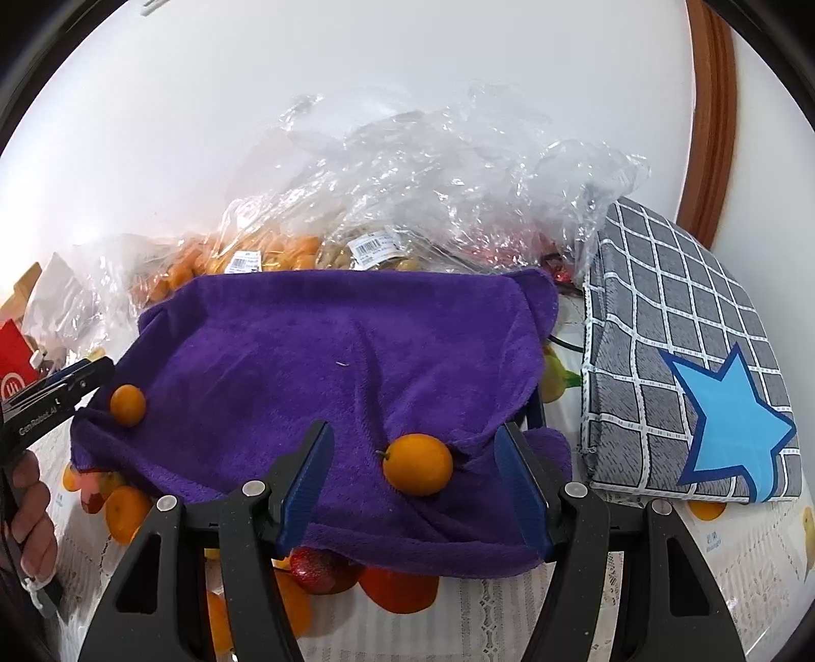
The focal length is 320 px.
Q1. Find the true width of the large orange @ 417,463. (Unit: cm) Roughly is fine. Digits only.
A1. 3

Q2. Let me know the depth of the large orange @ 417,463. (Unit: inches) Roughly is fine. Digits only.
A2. 5

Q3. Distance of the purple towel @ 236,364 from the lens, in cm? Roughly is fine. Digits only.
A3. 23

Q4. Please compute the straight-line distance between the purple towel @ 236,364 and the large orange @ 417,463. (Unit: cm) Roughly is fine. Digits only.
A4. 17

